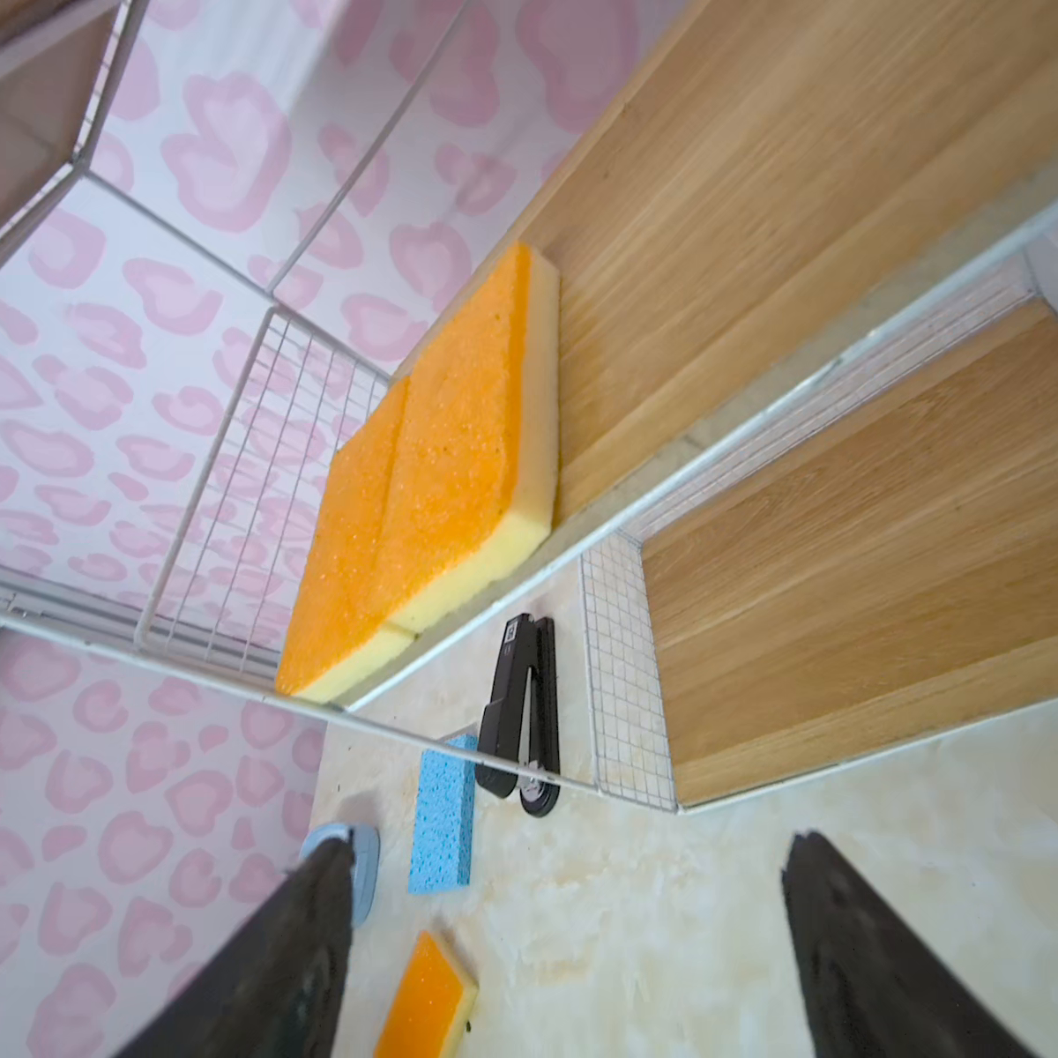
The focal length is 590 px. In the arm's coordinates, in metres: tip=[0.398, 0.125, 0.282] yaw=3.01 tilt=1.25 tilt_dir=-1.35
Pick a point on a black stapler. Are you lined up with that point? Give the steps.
Black stapler: pixel (520, 718)
Where the gripper would land if lowered straight down: (1034, 940)
Gap right in the image ≈ -0.286 m
Gap up in the image ≈ 0.155 m
Image right, in the arm's axes = (cos(yaw), sin(yaw)) = (cos(3.01), sin(3.01)) = (-0.991, 0.131)
Image up, in the arm's axes = (-sin(yaw), cos(yaw)) = (-0.131, -0.991)
Move = gap right * image right + gap up * image up = -0.286 * (-0.991, 0.131) + 0.155 * (-0.131, -0.991) = (0.263, -0.191) m
New position = tip + move = (0.398, 0.125) + (0.263, -0.191) = (0.661, -0.066) m
Distance to move = sqrt(0.263^2 + (-0.191)^2) = 0.325 m
Lined up (within 0.02 m)? 0.325 >= 0.02, so no
